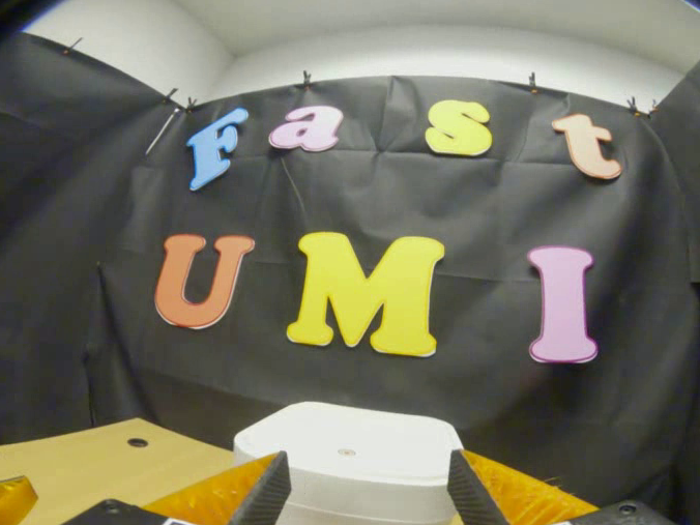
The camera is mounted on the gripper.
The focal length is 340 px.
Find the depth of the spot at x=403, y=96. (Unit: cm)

95.1 cm

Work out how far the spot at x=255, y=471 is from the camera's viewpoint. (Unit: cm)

11.1 cm

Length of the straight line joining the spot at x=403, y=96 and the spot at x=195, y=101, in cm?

94.6 cm

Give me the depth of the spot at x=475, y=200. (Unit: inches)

30.4 in

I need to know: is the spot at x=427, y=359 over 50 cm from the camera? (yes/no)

yes

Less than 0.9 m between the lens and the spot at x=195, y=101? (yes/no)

no

